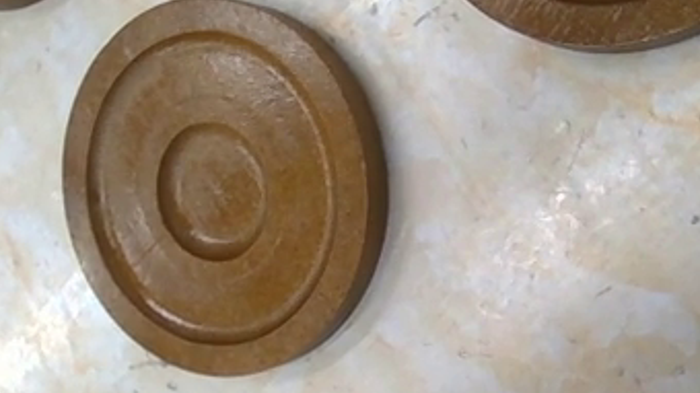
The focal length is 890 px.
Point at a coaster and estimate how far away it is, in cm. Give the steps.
Pixel: (225, 165)
Opposite edges: (225, 1), (225, 375)
Span in the image = 375 - 1 = 374 px
Actual span: about 10.7 cm
Distance from the camera = focal length * actual span / span in the image = 890 * 10.7 / 374 = 25.5 cm
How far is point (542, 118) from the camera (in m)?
0.228
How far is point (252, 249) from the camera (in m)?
0.259
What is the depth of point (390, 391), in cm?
25.8
